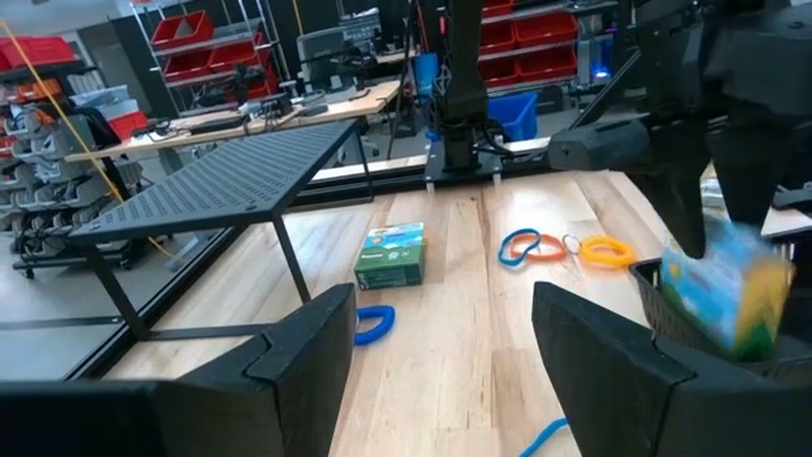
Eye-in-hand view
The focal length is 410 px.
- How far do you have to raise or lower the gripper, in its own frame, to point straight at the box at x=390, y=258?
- It's 12.6 cm down.
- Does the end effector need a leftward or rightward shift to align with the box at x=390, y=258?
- From what I can see, left.
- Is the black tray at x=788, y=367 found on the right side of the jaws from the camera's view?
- yes
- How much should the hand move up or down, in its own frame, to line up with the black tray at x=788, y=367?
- Shift 10.1 cm down.
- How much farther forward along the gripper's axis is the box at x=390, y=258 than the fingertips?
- 32.0 cm or so.
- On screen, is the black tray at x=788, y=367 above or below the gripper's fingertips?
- The black tray at x=788, y=367 appears below the gripper's fingertips in the picture.
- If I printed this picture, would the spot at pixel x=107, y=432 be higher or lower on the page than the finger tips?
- The spot at pixel x=107, y=432 is lower in the picture.
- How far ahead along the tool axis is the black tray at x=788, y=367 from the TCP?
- Approx. 10.2 cm.
